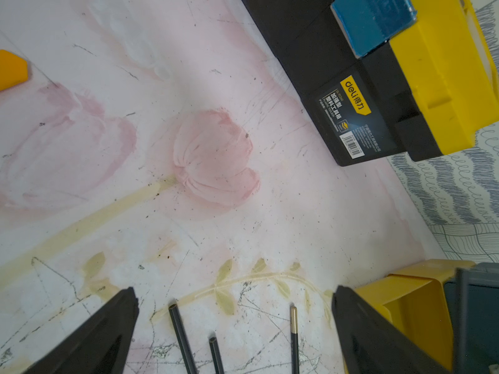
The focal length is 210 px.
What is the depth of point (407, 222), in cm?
46.3
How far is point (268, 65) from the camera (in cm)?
31.8
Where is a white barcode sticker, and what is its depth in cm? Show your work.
Location: (348, 139)
Endpoints: (345, 133), (358, 156)
Size in the image = √((358 - 345)² + (156 - 133)²) = 26 px
Real size ≈ 4.0 cm
Distance from the camera = focal length · real size / size in the image = 210 · 4.0 / 26 = 32.3 cm
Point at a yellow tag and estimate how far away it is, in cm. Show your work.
Location: (350, 87)
Endpoints: (345, 78), (365, 115)
Size in the image = √((365 - 345)² + (115 - 78)²) = 42 px
Real size ≈ 5.4 cm
Distance from the camera = focal length · real size / size in the image = 210 · 5.4 / 42 = 27.0 cm
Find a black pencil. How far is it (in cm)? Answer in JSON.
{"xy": [174, 310], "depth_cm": 17.9}
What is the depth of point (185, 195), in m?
0.21
